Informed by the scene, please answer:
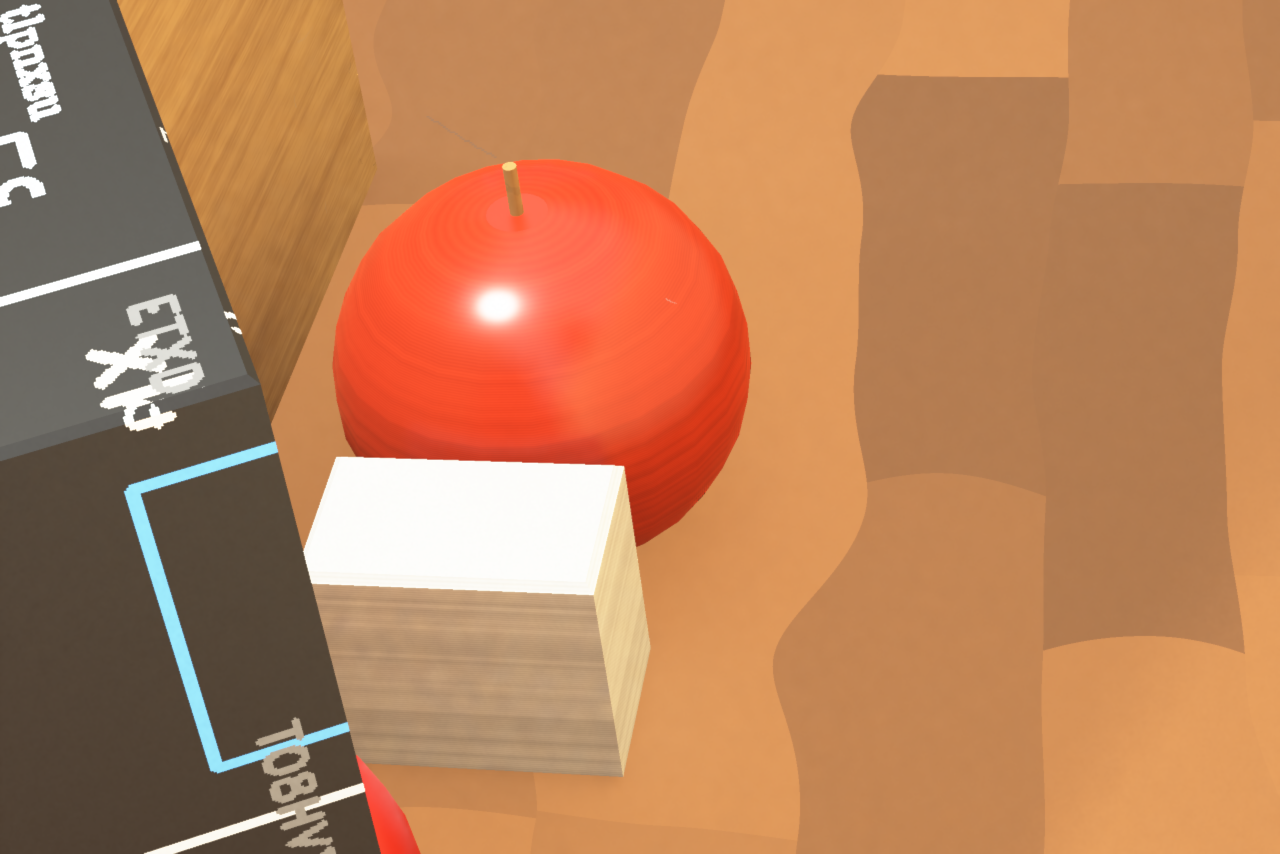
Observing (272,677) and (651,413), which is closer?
(272,677)

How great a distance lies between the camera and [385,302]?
0.497m

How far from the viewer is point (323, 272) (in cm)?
60.1

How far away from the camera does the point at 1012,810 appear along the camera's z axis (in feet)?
1.564

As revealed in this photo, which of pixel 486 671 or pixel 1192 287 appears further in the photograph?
pixel 1192 287

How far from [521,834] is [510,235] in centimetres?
10.5

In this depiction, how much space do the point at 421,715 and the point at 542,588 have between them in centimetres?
4.1

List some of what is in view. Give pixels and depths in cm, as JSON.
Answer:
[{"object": "block", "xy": [482, 612], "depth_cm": 46.7}]

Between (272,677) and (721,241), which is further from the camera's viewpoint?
(721,241)

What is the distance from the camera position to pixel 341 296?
60.2cm

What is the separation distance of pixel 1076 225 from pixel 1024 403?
0.058m

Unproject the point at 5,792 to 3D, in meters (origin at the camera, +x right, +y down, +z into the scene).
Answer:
(-0.057, 0.033, 0.252)

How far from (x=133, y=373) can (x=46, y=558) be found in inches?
0.69

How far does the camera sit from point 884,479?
0.541 metres

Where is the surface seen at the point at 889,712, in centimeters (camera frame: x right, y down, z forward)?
(4.4, 5.1, 49.6)

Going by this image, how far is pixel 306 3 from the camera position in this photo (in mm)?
582

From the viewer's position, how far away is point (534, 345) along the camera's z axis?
48.4cm

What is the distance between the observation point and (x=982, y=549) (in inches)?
20.64
